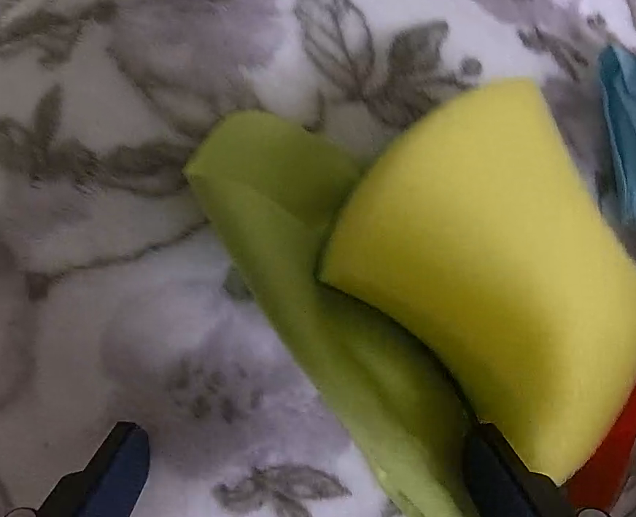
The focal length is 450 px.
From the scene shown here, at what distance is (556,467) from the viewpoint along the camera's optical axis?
9.5cm

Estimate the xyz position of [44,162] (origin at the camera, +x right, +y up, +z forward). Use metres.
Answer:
(-0.081, 0.031, 0.114)

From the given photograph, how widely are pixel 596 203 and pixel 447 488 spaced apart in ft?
0.404

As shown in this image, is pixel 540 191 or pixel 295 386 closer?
pixel 540 191

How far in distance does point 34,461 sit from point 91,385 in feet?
0.105

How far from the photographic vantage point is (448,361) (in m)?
0.099

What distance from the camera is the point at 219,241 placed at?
0.121 meters

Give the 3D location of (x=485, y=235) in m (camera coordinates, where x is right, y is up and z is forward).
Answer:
(0.035, 0.005, 0.090)

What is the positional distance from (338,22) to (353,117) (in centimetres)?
3.8

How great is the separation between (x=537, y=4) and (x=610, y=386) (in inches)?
6.41

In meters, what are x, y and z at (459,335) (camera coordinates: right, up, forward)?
(0.031, -0.016, 0.094)

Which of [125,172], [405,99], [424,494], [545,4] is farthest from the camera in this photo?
[545,4]

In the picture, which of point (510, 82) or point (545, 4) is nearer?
point (510, 82)

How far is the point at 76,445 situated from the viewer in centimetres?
10.6

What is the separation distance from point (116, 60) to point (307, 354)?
0.108m

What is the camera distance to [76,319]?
111mm

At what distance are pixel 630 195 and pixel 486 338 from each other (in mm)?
103

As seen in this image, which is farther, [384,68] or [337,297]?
[384,68]

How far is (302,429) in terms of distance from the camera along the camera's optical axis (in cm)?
11.9

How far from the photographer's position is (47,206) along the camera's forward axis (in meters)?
0.113

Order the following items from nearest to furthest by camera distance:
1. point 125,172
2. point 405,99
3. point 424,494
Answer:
1. point 424,494
2. point 125,172
3. point 405,99

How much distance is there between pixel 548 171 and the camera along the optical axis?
0.328ft

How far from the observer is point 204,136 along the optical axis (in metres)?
0.124
